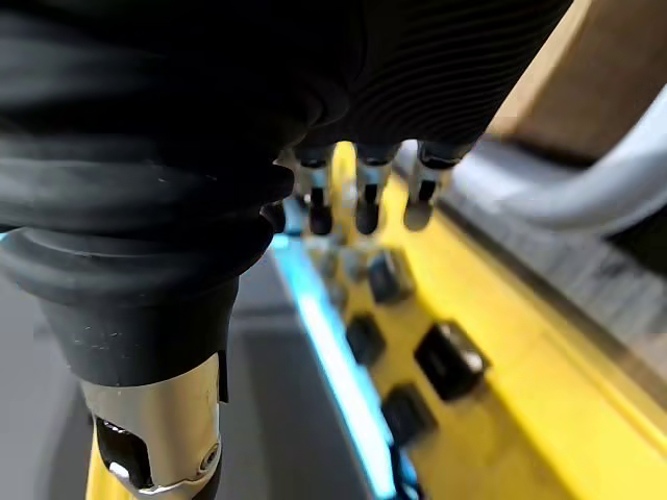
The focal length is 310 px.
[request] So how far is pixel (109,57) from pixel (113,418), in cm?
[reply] about 8.0 cm
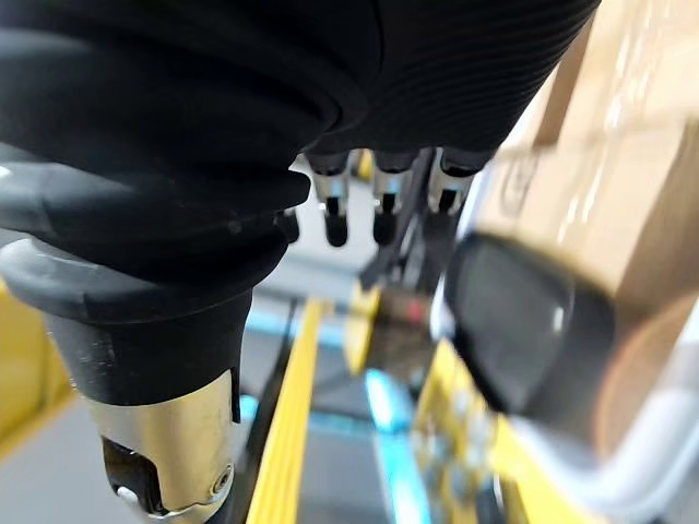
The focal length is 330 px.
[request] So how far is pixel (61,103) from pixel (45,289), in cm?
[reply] about 3.1 cm
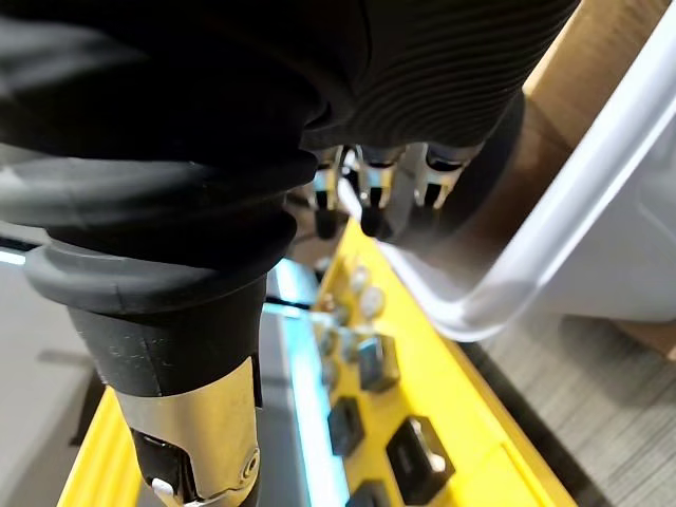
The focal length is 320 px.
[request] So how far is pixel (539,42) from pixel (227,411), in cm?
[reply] about 12.6 cm
